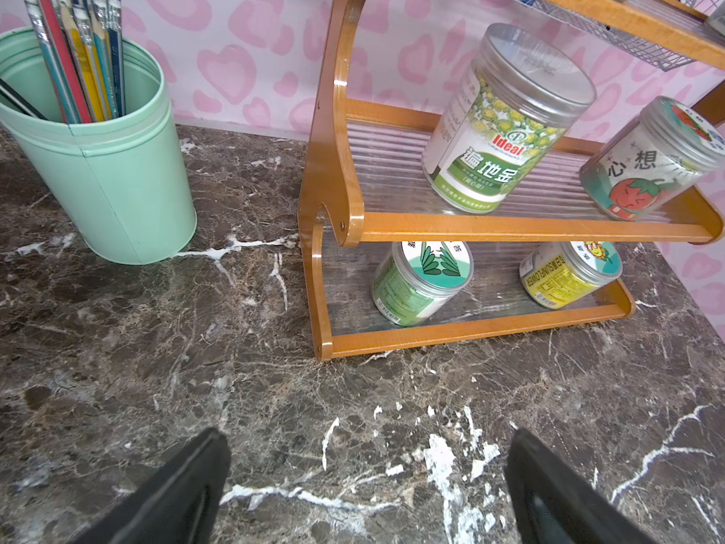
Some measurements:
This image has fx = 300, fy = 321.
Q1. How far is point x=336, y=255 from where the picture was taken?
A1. about 15 in

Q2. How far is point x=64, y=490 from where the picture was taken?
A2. about 9 in

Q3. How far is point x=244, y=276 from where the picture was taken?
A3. about 13 in

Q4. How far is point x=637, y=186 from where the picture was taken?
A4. about 12 in

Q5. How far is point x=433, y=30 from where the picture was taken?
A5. about 16 in

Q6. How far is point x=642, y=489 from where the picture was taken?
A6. about 14 in

